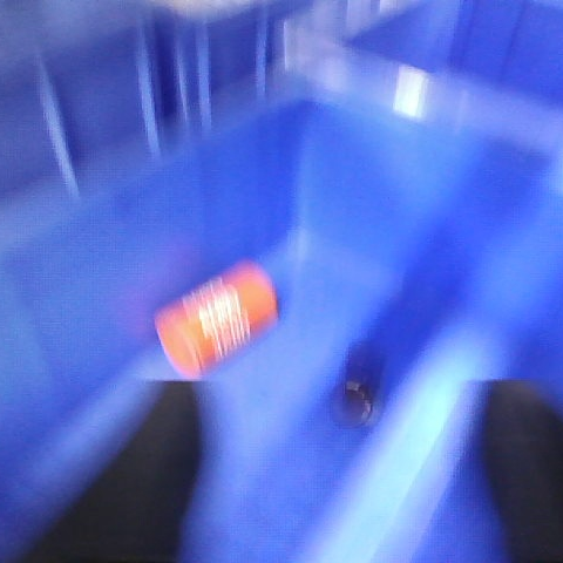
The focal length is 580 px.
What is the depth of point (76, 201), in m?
0.340
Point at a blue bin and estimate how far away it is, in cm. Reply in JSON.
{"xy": [519, 269], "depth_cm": 46.5}
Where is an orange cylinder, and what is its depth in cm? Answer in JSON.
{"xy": [216, 319], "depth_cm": 39.8}
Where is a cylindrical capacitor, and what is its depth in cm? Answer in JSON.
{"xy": [354, 399], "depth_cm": 42.1}
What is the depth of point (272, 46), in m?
0.553
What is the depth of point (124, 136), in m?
0.472
